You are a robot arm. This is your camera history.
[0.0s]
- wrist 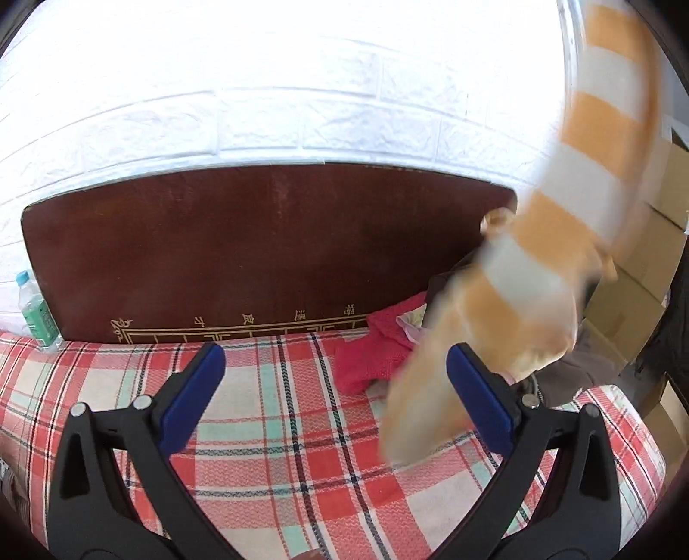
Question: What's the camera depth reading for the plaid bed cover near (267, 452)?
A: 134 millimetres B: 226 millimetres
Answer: B: 226 millimetres

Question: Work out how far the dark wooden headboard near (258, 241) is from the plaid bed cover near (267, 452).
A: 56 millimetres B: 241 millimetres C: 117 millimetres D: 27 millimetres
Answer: B: 241 millimetres

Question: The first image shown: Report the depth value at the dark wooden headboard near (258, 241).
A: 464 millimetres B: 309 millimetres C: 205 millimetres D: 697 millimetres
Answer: B: 309 millimetres

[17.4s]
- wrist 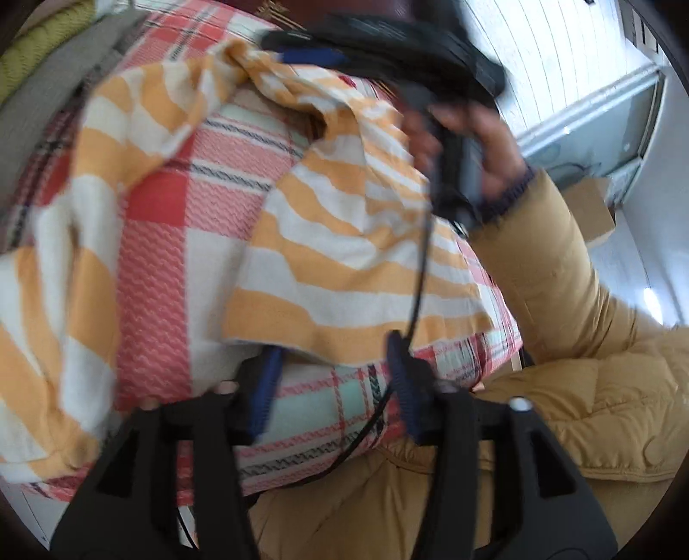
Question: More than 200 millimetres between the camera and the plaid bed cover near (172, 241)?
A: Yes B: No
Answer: B: No

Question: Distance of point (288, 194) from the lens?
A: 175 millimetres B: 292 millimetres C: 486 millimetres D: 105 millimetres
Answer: A: 175 millimetres

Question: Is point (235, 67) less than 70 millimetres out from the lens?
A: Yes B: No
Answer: B: No

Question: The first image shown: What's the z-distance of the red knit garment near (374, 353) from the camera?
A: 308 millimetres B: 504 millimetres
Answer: A: 308 millimetres

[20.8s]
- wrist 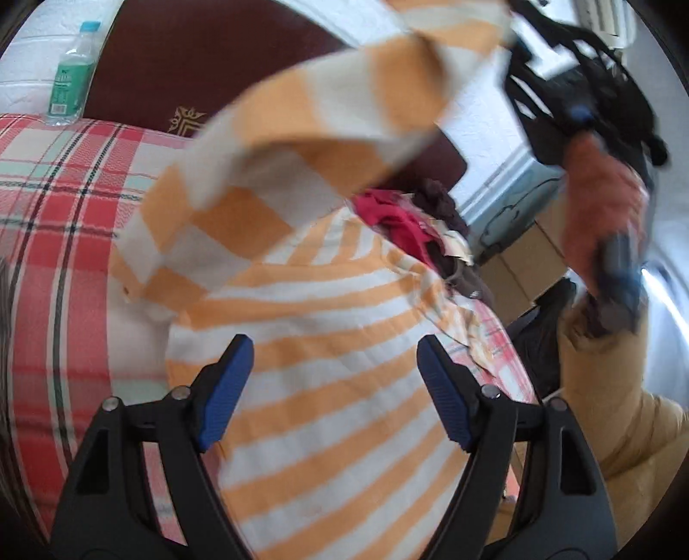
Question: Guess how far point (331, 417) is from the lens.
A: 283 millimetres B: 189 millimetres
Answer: B: 189 millimetres

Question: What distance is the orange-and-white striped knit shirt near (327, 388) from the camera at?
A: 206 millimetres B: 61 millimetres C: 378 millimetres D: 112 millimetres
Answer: A: 206 millimetres

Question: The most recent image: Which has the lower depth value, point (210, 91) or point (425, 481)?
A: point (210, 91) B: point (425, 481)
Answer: B: point (425, 481)

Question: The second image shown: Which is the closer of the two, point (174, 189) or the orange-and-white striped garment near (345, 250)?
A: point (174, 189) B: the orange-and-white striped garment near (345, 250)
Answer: A: point (174, 189)

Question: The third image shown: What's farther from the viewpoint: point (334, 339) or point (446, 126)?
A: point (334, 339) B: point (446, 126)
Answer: B: point (446, 126)

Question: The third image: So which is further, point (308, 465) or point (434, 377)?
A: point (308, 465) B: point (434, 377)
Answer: A: point (308, 465)

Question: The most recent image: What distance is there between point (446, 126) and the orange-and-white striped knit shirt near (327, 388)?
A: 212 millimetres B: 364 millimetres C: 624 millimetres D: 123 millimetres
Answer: C: 624 millimetres

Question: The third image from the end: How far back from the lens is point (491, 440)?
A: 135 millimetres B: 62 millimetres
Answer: B: 62 millimetres

